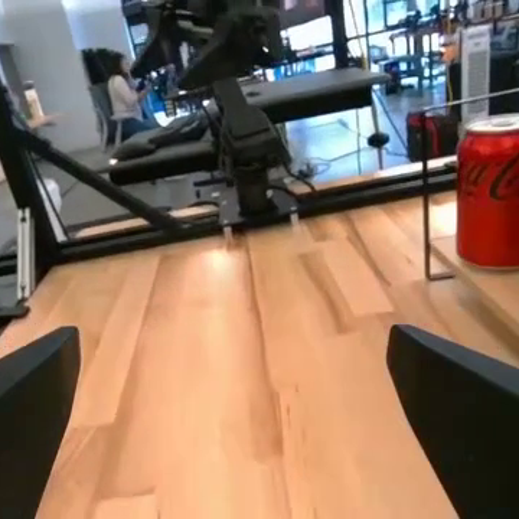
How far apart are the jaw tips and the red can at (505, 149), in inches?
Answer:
approximately 13.8 in
